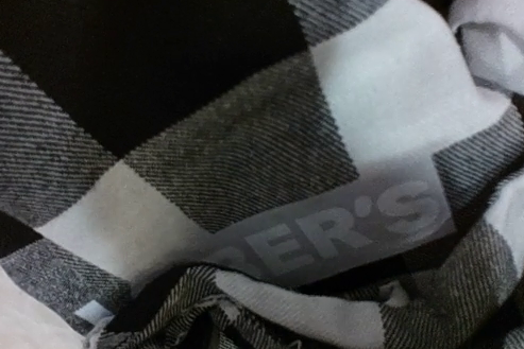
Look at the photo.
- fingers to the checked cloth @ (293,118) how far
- About 6.5 centimeters straight-line.
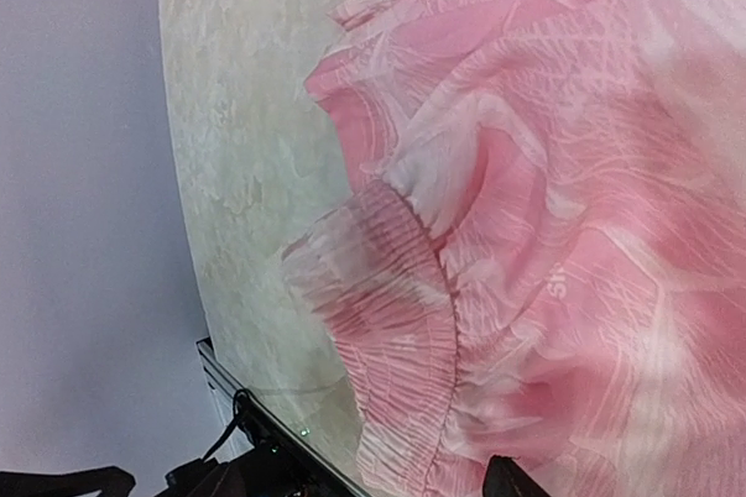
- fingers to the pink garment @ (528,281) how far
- About 7.2 centimeters straight-line.
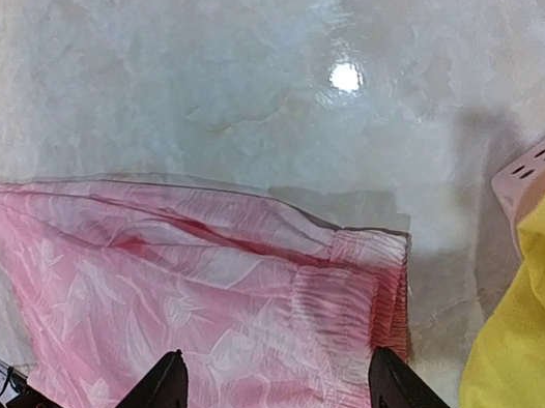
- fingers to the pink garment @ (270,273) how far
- About 11.2 centimeters straight-line.
